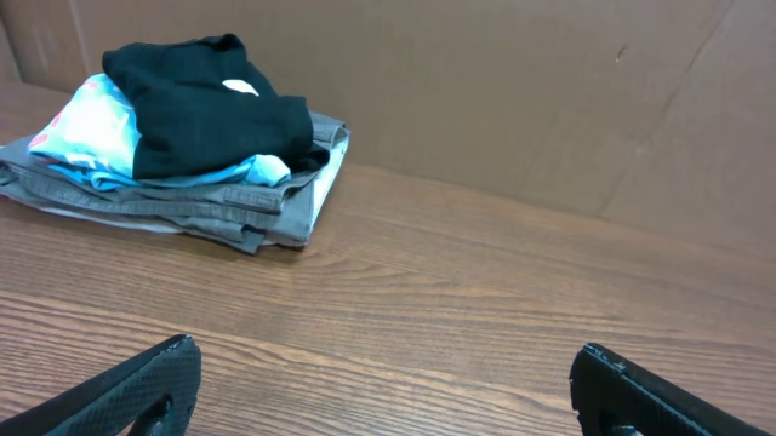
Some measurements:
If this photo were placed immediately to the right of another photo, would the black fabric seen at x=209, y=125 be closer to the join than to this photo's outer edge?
Yes.
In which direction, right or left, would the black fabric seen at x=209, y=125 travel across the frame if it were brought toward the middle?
Right.
